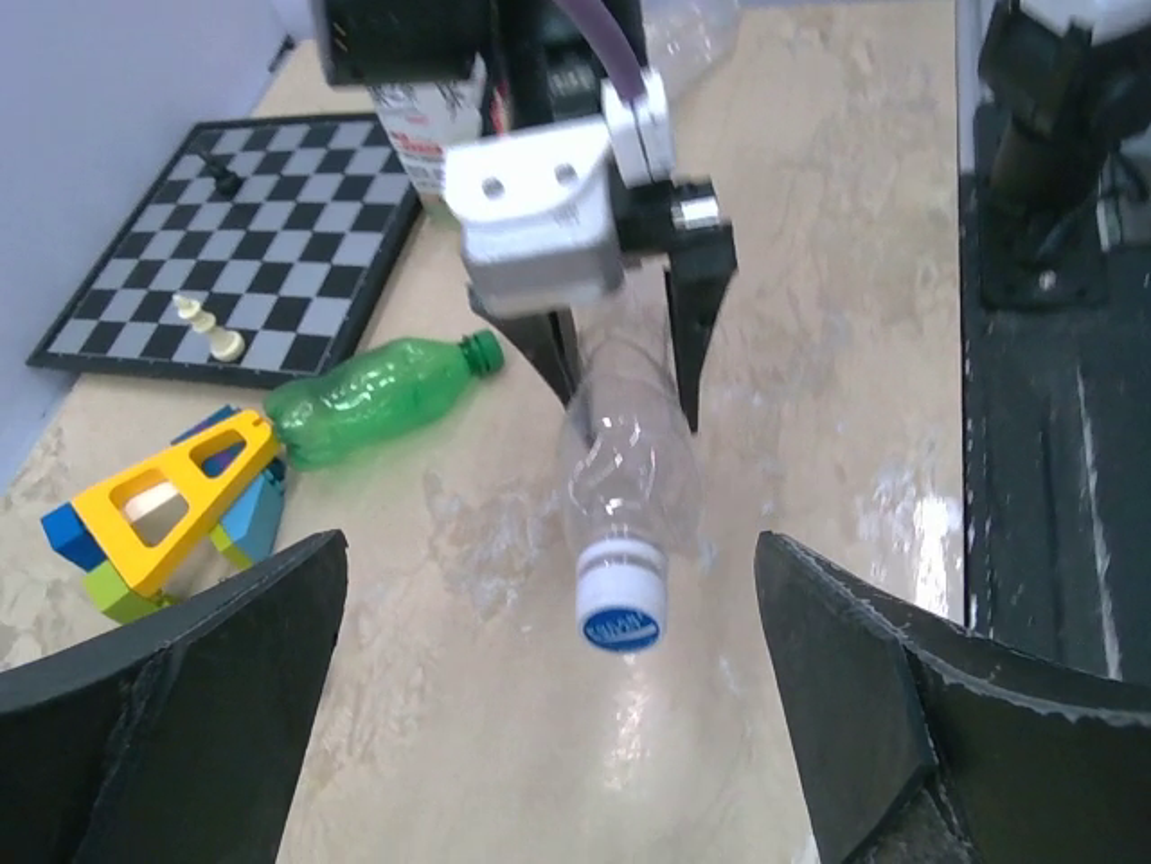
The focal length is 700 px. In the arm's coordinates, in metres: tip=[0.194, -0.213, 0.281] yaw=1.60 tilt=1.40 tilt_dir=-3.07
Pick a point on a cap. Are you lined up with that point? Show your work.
Cap: pixel (621, 593)
Spot straight below the gripper: (684, 743)
Gap right in the image ≈ 0.002 m
Gap up in the image ≈ 0.018 m
Image right, in the arm's axes = (cos(yaw), sin(yaw)) = (cos(1.60), sin(1.60)) = (-0.029, 1.000)
Image up, in the arm's axes = (-sin(yaw), cos(yaw)) = (-1.000, -0.029)
Move = gap right × image right + gap up × image up = 0.002 × (-0.029, 1.000) + 0.018 × (-1.000, -0.029) = (-0.018, 0.001) m
Goal = tip + move = (0.194, -0.213) + (-0.018, 0.001) = (0.176, -0.212) m
Length of the move = √((-0.018)² + 0.001²) = 0.018 m
Lined up (within 0.02 m)? 0.018 < 0.02, so yes
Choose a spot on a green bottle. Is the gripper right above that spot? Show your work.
Green bottle: pixel (401, 386)
Spot straight below the gripper: (684, 743)
Gap right in the image ≈ -0.167 m
Gap up in the image ≈ 0.221 m
Image right, in the arm's axes = (cos(yaw), sin(yaw)) = (cos(1.60), sin(1.60)) = (-0.029, 1.000)
Image up, in the arm's axes = (-sin(yaw), cos(yaw)) = (-1.000, -0.029)
Move = gap right × image right + gap up × image up = -0.167 × (-0.029, 1.000) + 0.221 × (-1.000, -0.029) = (-0.216, -0.173) m
Goal = tip + move = (0.194, -0.213) + (-0.216, -0.173) = (-0.022, -0.386) m
Length of the move = √((-0.216)² + (-0.173)²) = 0.277 m
Lined up (within 0.02 m)? 0.277 ≥ 0.02, so no
